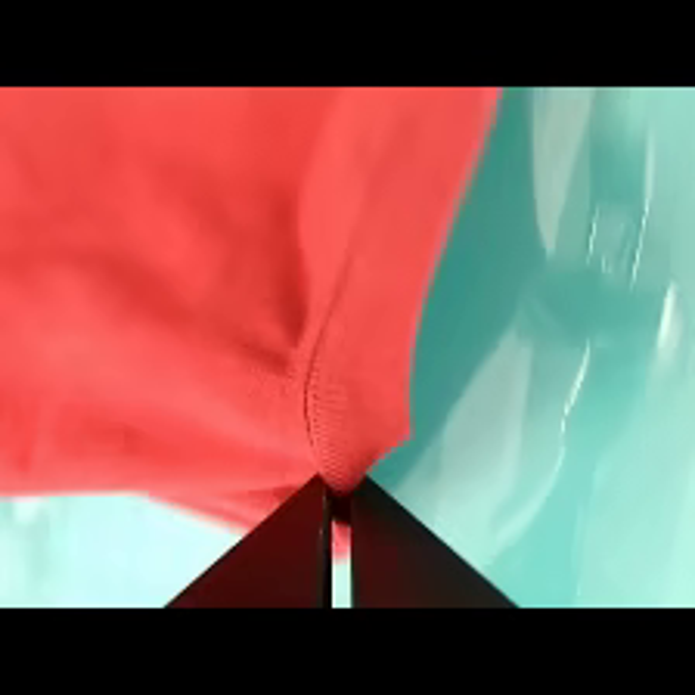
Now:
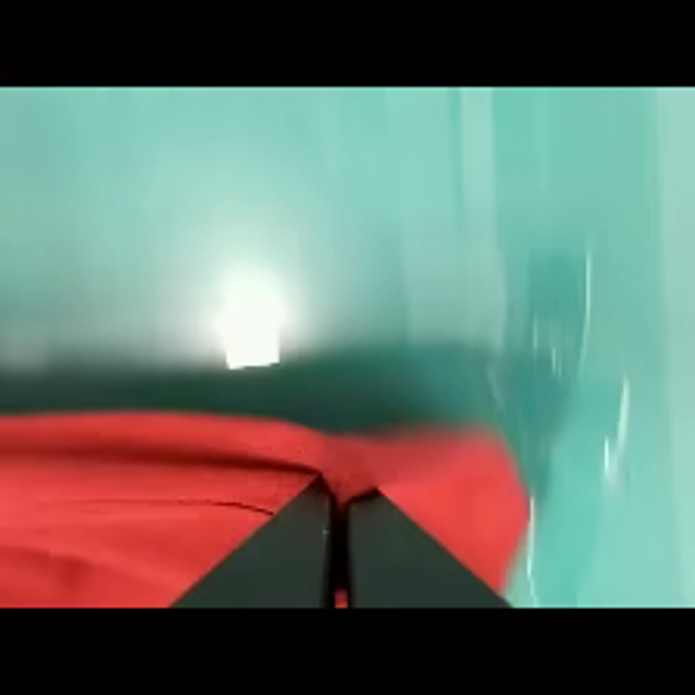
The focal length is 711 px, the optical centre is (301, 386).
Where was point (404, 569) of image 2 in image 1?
on the gripper
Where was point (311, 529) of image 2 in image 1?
on the gripper
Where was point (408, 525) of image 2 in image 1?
on the gripper
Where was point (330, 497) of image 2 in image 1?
on the gripper
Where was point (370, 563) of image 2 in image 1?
on the gripper
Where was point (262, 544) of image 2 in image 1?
on the gripper
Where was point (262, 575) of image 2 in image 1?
on the gripper
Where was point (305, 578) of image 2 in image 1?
on the gripper
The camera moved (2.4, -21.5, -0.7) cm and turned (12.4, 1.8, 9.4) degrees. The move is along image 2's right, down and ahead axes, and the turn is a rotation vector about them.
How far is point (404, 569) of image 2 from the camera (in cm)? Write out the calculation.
Same point in image 1: it moves with the camera, so can't triangulate
Depth ≈ 11.4 cm
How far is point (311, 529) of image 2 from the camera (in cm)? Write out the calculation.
Same point in image 1: it moves with the camera, so can't triangulate
Depth ≈ 13.2 cm
